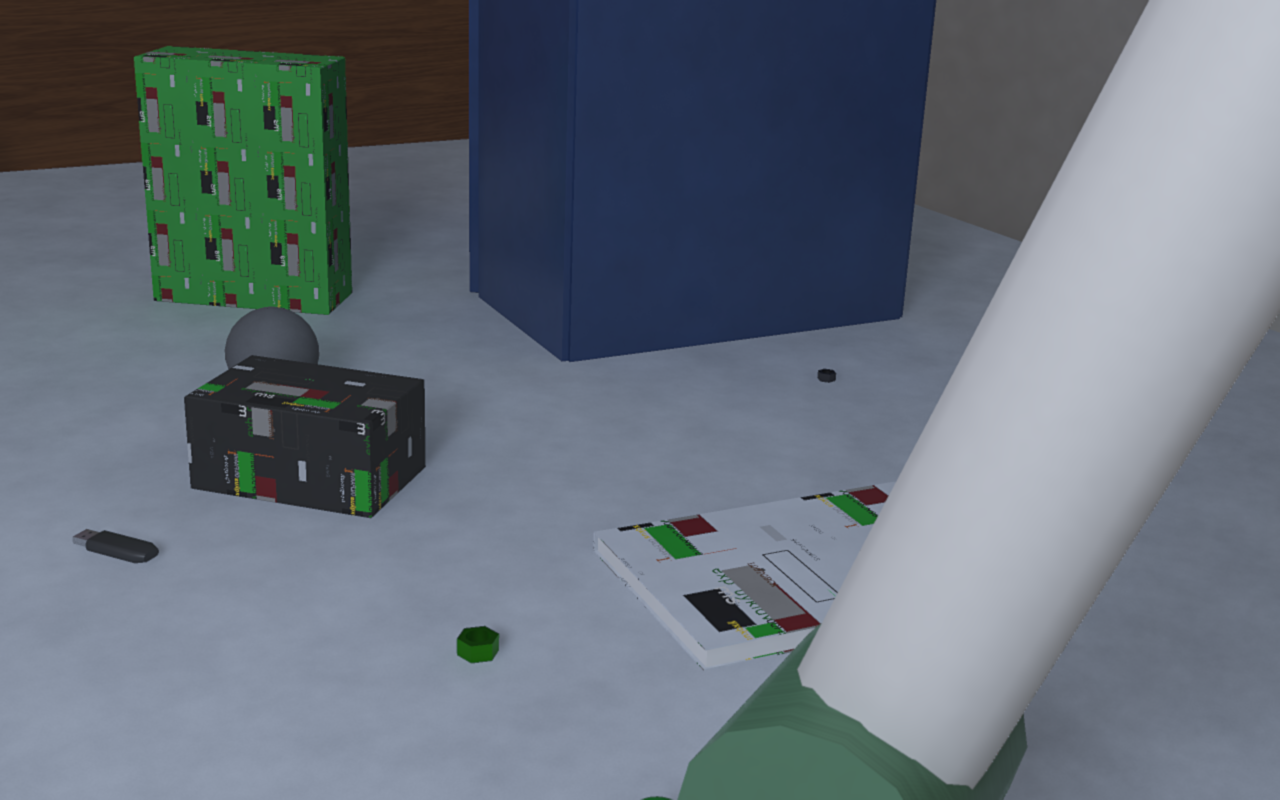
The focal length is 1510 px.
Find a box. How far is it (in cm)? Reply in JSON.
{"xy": [306, 435], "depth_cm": 91.2}
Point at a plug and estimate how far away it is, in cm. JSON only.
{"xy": [116, 545], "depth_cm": 85.7}
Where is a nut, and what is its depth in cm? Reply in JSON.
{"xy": [477, 644], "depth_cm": 76.7}
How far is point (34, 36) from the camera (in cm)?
390.8
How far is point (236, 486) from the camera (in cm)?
93.9
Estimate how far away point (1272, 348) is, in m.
1.301
